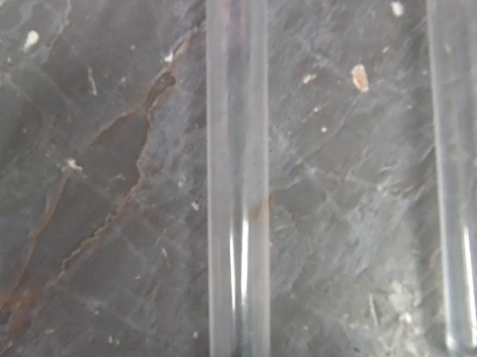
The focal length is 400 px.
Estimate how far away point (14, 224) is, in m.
0.10
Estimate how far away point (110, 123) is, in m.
0.10
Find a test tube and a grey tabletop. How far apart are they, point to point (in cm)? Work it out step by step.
Test tube: at (237, 145), depth ≈ 10.1 cm
Grey tabletop: at (83, 205), depth ≈ 10.4 cm
Offset in the image plane ≈ 4.3 cm
Depth offset = 10.4 − 10.1 = 0.3 cm
Total distance = √(offset in the image plane² + depth offset²) = √(4.3² + 0.3²) = 4.3 cm
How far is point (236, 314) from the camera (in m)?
0.10
